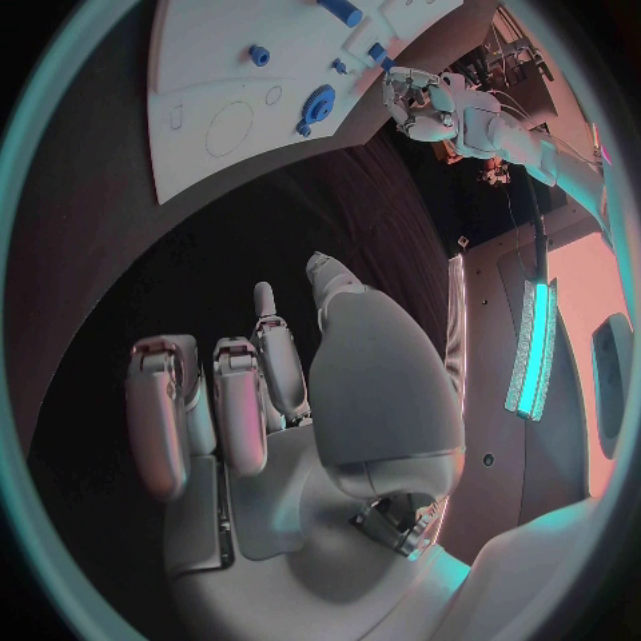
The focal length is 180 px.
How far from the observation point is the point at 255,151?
0.755 ft

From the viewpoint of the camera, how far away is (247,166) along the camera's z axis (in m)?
0.24

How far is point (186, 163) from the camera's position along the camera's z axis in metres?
0.14

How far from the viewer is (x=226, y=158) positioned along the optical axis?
0.19 metres

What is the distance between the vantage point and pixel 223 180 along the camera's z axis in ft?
0.71

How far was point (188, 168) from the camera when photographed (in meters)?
0.15

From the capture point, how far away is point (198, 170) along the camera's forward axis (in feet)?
0.54

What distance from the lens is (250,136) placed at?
0.19 metres
